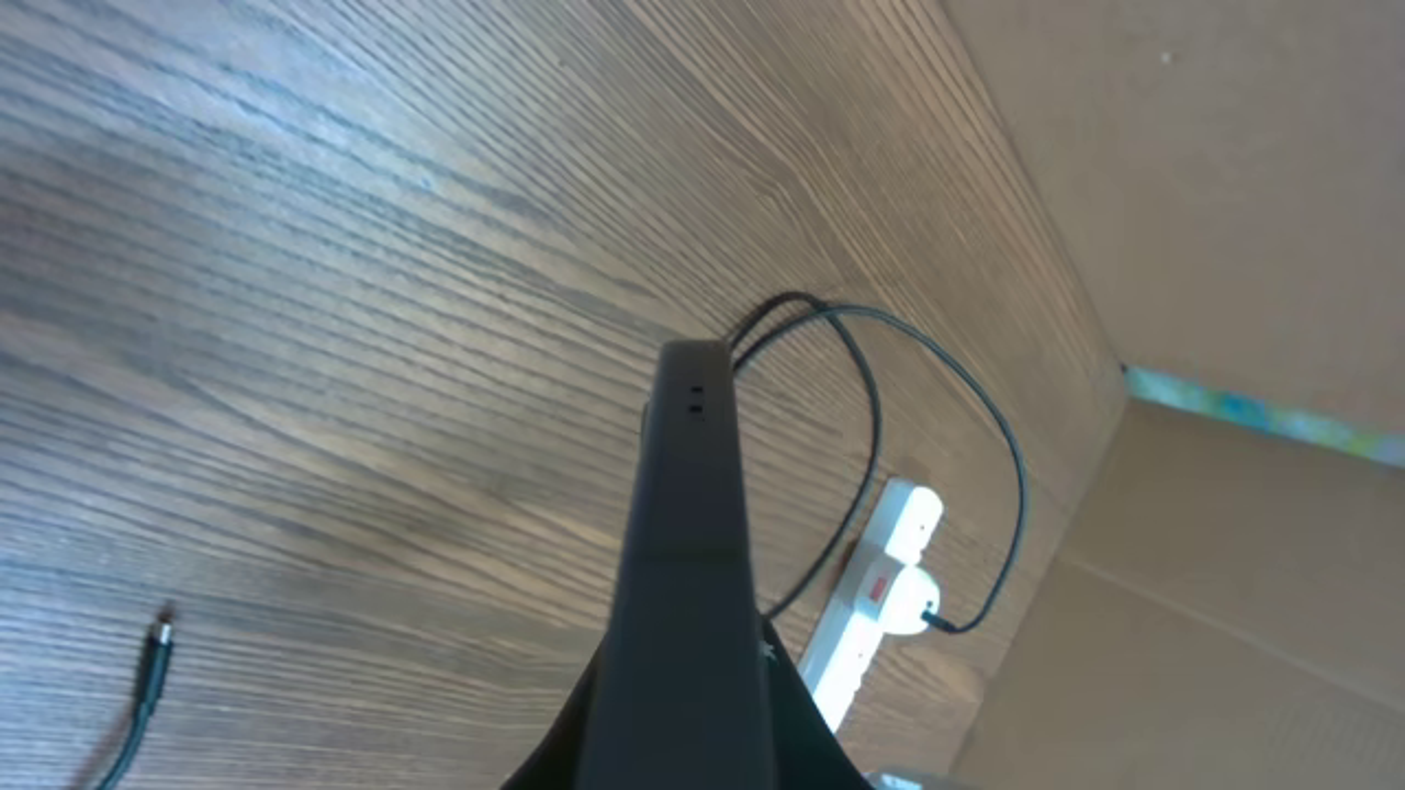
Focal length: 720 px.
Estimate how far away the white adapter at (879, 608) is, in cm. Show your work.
True size ≈ 6.7 cm
Edges: (837, 588), (922, 629)
Apparent size = √((922 - 837)² + (629 - 588)²) = 94 px
Distance = focal length · true size / apparent size = 720 · 6.7 / 94 = 51.3 cm
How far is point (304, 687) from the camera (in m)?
0.297
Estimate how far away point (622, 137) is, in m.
0.321
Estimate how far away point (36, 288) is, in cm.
21.0
